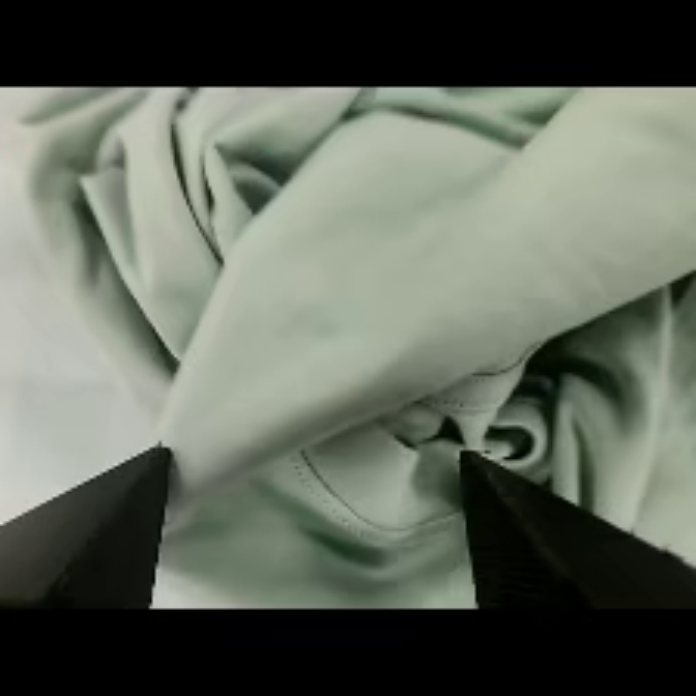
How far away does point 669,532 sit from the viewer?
220 millimetres
